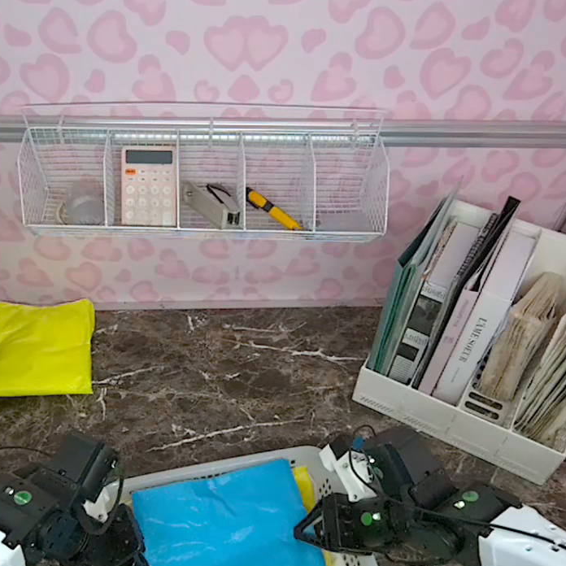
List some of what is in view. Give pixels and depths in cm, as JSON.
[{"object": "yellow black utility knife", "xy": [256, 198], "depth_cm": 101.4}, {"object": "pink white calculator", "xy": [148, 170], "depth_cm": 96.6}, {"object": "grey stapler", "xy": [221, 209], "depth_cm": 90.8}, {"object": "green file folder", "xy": [409, 272], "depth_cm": 85.7}, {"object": "white desktop file organizer", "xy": [494, 328], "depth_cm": 90.7}]
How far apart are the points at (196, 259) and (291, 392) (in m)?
0.32
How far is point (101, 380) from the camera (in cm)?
111.6
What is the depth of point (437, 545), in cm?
60.2
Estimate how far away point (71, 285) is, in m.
1.24
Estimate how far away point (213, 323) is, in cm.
121.1
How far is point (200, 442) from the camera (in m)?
1.03
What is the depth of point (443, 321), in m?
0.87
